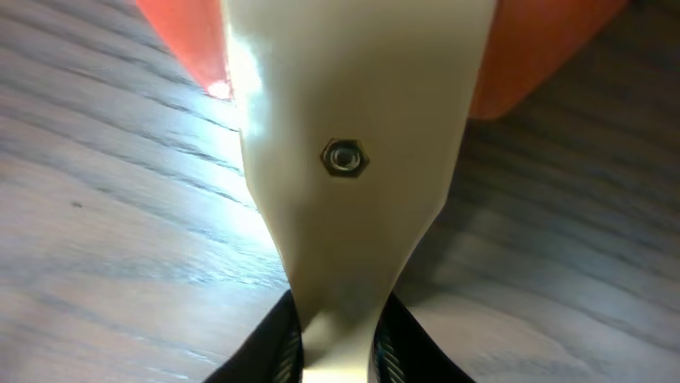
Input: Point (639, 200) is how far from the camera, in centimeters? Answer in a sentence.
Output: The distance between the lens and point (639, 200) is 7.0 centimeters.
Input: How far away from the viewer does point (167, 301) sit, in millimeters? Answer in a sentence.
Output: Point (167, 301) sits 111 millimeters from the camera.
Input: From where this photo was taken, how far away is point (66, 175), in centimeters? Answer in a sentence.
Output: Measured from the camera, point (66, 175) is 8.5 centimeters away.
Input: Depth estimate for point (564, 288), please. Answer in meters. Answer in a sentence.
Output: In this image, the depth of point (564, 288) is roughly 0.086 meters.
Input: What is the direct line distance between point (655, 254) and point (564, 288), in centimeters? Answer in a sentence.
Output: The straight-line distance between point (655, 254) and point (564, 288) is 2.0 centimeters.
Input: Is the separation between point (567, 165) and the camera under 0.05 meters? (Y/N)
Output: N
